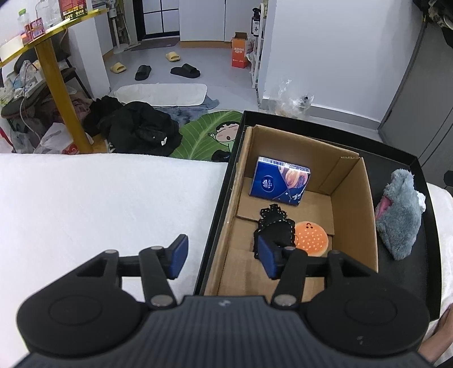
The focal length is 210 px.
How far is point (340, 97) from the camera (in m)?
1.058
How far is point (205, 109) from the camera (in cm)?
116.1
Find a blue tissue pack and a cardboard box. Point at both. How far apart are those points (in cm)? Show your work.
Blue tissue pack: pixel (277, 180), depth ≈ 26.0 cm
Cardboard box: pixel (337, 201), depth ≈ 26.8 cm
Difference in the image plane ≈ 9.8 cm
Depth difference = 26.8 − 26.0 = 0.8 cm
Total distance = √(difference in the image plane² + depth difference²) = √(9.8² + 0.8²) = 9.8 cm
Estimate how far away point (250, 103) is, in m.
1.235
